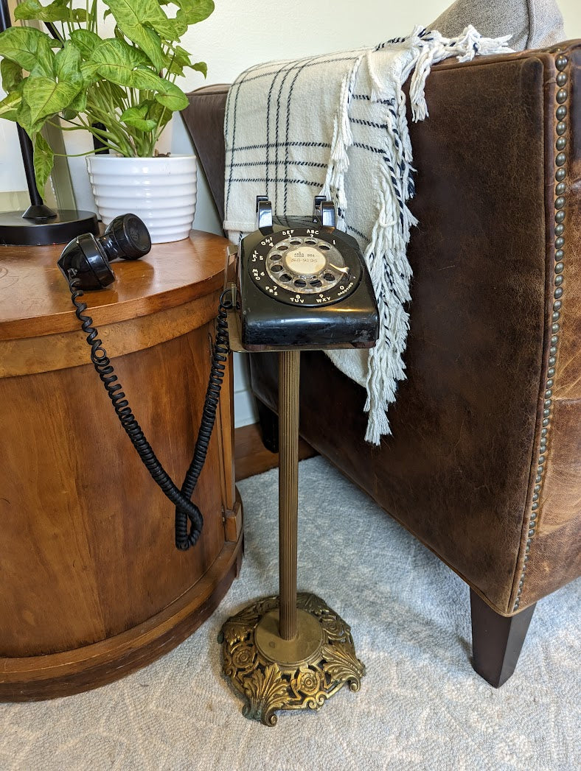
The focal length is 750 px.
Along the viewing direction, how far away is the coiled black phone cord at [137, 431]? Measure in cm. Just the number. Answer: 104.6
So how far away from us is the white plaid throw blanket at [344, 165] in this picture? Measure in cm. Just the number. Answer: 113.6
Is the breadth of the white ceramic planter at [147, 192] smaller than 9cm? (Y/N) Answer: N
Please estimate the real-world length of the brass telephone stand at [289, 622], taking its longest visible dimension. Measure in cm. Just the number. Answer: 62.8
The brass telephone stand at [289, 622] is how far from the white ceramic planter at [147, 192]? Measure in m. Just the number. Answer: 0.783
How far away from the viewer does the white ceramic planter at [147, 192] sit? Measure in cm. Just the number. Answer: 131.4
